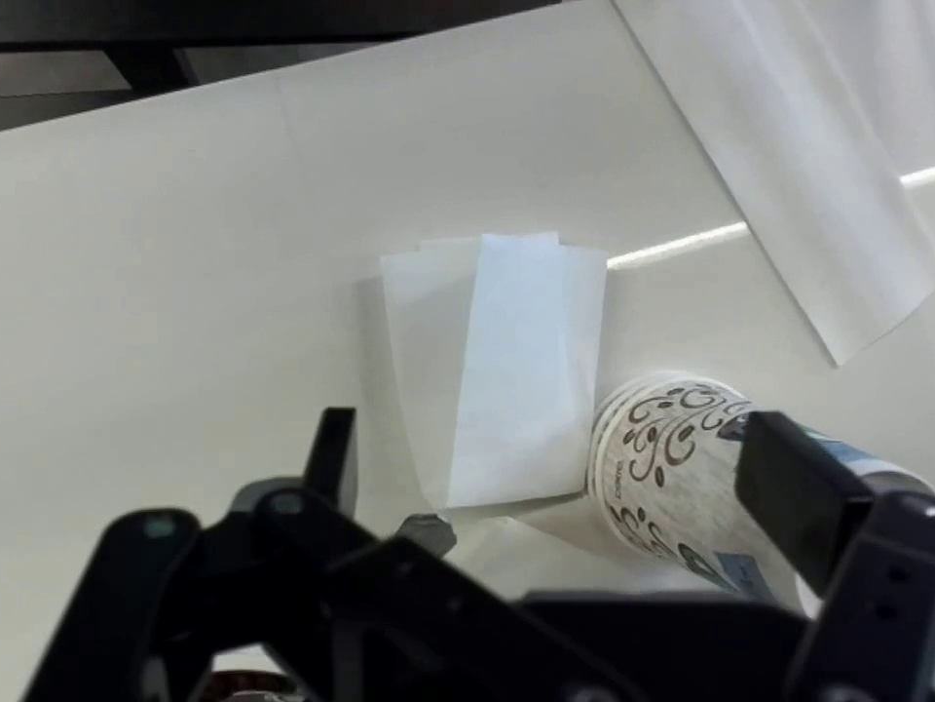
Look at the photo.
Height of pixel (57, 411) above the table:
0.0 cm
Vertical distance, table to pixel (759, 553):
11.7 cm
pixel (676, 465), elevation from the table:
6.8 cm
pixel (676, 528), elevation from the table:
7.4 cm
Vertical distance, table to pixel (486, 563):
2.5 cm
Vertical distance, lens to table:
32.1 cm
